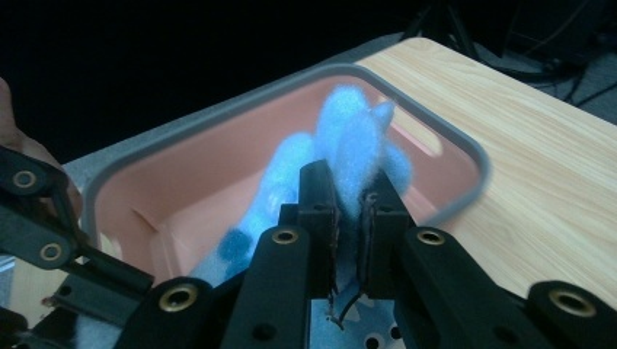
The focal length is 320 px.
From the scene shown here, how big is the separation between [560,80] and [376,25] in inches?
31.47

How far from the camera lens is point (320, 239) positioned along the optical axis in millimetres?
78

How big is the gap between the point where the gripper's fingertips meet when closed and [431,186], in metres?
0.197

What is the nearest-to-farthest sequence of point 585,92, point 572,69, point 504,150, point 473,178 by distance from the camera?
1. point 473,178
2. point 504,150
3. point 585,92
4. point 572,69

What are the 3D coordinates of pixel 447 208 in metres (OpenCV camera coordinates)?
(0.084, 0.021, 0.189)

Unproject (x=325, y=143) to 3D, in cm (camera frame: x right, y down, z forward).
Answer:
(0.6, -1.0, 10.6)

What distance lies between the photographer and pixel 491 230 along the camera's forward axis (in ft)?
0.885

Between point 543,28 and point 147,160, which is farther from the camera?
point 543,28

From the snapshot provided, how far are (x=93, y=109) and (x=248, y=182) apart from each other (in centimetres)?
103.9

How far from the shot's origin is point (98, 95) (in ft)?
3.505

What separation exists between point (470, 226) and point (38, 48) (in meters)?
1.202

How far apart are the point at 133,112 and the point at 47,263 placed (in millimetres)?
1228

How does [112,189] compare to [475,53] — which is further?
[475,53]

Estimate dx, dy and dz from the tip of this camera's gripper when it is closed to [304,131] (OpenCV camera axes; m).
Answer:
(-0.012, -0.053, 0.234)

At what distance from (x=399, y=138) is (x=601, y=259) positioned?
18.0 cm

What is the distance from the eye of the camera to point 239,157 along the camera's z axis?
325 millimetres

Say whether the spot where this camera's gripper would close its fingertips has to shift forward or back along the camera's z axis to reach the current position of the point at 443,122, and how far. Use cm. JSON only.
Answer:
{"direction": "forward", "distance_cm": 12.4}

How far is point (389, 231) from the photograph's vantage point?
77mm

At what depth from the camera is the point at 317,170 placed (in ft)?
0.317

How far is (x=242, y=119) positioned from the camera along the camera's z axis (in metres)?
0.302

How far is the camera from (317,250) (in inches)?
3.09

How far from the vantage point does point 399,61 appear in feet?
1.510

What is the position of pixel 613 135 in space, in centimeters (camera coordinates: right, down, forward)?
(30.9, -3.9, 31.8)

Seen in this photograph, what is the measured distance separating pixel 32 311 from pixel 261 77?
1159mm

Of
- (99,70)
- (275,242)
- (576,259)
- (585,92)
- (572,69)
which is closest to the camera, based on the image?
(275,242)

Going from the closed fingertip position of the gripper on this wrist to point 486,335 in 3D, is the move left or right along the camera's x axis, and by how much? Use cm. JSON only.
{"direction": "right", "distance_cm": 1.8}
